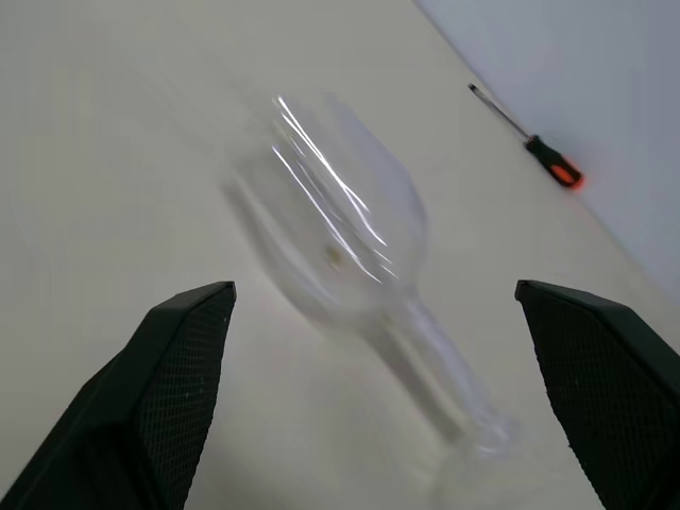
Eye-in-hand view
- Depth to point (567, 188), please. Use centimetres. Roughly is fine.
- 56 cm
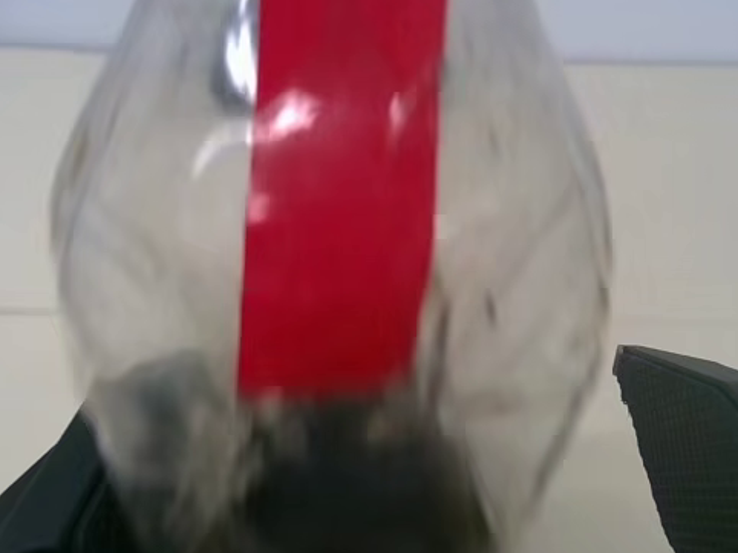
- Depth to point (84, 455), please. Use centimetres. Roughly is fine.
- 7 cm
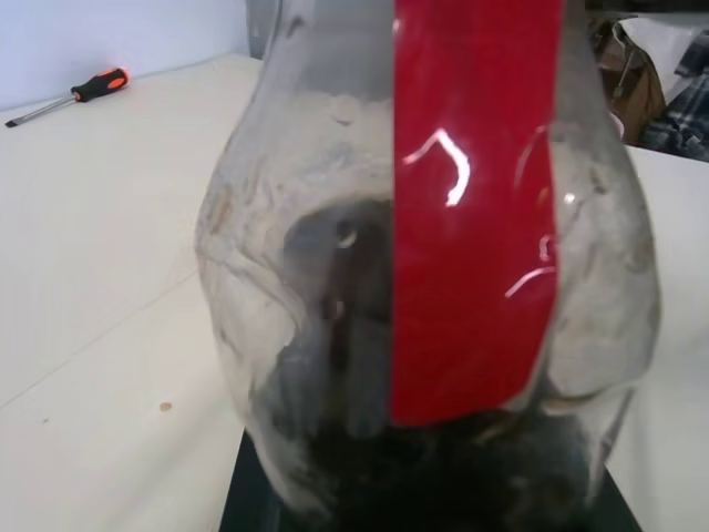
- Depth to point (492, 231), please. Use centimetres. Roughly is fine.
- 9 cm
